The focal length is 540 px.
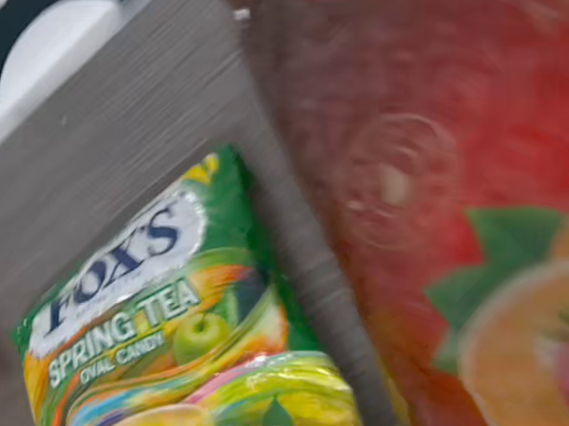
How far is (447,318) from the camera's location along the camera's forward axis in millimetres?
143

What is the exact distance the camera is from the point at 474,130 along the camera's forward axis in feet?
0.464

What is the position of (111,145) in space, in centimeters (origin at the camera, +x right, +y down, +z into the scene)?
(-8.9, -3.1, 26.3)

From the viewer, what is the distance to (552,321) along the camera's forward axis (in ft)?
0.425

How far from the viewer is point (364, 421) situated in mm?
194

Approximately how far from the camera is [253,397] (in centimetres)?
18.8

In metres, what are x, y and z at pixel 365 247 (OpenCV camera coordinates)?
(0.022, 0.010, 0.161)

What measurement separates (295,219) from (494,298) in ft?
0.318

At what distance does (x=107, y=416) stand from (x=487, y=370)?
0.135 m

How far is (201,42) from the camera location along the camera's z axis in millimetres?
256

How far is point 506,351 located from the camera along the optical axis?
133 mm

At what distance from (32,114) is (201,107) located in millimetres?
113

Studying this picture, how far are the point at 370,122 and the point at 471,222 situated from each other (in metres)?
0.037

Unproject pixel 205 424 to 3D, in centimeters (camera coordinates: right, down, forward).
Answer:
(-3.0, 7.1, 18.7)

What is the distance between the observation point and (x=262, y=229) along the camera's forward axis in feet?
0.719

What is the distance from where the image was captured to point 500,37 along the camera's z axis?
0.460 ft

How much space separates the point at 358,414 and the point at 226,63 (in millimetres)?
151
